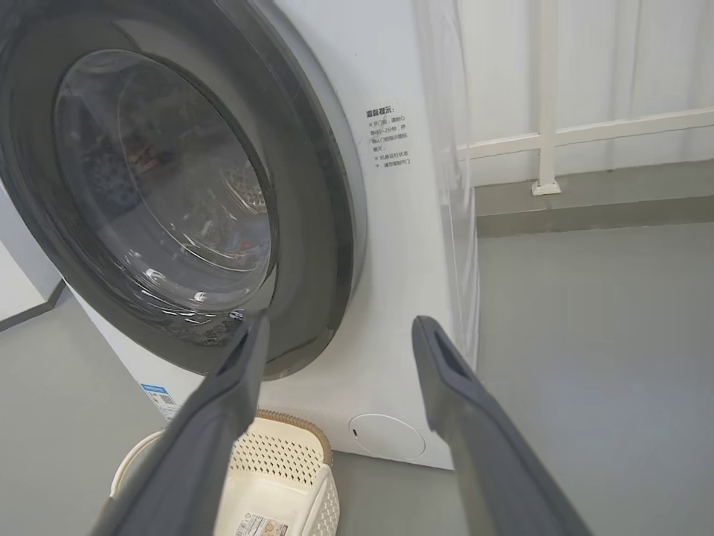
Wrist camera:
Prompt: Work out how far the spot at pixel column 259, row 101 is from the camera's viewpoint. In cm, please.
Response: Roughly 25.3 cm from the viewpoint.

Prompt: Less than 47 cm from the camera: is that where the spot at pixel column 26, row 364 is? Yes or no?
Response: no

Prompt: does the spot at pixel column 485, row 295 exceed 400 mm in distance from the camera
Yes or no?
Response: yes

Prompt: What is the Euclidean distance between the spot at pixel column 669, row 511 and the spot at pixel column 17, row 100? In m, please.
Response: About 0.859 m apart.

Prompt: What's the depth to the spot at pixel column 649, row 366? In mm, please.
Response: Roughly 606 mm from the viewpoint.

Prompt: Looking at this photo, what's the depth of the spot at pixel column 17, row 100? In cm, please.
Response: The camera is 35.0 cm from the spot at pixel column 17, row 100.

